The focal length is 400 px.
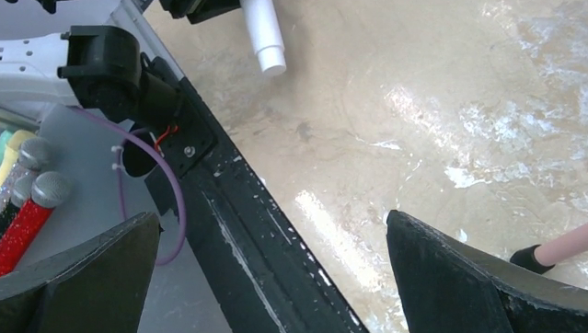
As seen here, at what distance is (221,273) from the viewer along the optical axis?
414mm

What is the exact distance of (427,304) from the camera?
0.364ft

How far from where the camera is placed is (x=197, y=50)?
0.552m

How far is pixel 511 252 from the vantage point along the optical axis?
29.9 cm

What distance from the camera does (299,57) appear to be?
1.487 ft

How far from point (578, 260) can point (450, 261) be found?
0.243 meters

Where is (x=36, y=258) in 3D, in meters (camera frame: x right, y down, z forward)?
(-0.401, 0.144, 0.594)

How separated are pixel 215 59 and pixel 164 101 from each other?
0.093 m

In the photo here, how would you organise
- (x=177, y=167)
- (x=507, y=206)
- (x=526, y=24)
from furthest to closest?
(x=177, y=167) → (x=526, y=24) → (x=507, y=206)

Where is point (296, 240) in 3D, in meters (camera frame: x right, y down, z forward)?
(0.002, 0.072, 0.388)

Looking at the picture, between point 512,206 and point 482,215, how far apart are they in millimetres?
21

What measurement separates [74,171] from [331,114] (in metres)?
0.436

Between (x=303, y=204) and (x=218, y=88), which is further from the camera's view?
(x=218, y=88)

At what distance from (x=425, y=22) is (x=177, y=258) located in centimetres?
36.2

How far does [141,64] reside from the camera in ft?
1.519

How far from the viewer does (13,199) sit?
58.9 centimetres

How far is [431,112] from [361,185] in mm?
89

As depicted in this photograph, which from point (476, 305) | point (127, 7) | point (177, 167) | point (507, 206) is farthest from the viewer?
point (127, 7)

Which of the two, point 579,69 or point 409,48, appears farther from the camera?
point 409,48

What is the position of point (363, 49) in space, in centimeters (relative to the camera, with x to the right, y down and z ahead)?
(7.1, -12.0, 41.3)

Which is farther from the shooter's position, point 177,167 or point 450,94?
point 177,167

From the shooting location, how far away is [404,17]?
0.401m

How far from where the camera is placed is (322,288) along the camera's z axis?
36.0 centimetres
